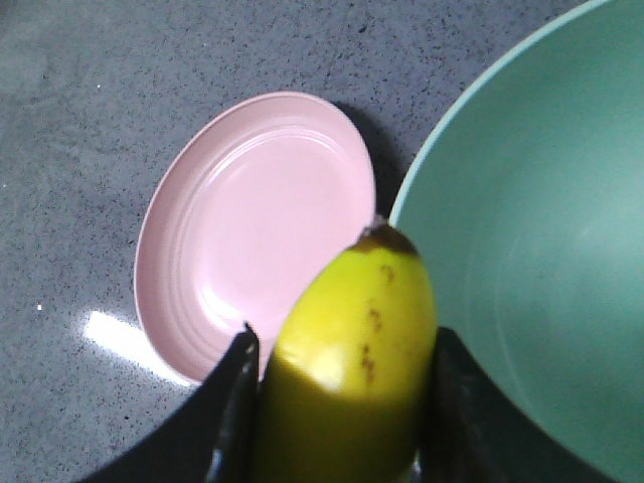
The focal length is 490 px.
Question: How far off is the plate @ (253, 222) from whoever took this picture? I need it in centimetres. Just the number.
Answer: 35.0

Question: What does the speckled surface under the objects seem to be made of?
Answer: Stone or a stone-like material

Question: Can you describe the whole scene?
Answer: Dark gripper fingers hold a yellow object with brown marks, which looks like a banana or a toy one. Beyond it, a pink plate-like dish and a larger green round dish rest on a dark grey speckled surface. A bright patch of light shines on the surface near the pink dish.

Question: Order point (104, 395) and point (338, 323) by distance to the camera: which is closest?
Answer: point (338, 323)

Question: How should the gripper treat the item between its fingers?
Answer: Hold it gently but securely, so it is neither squashed nor dropped.

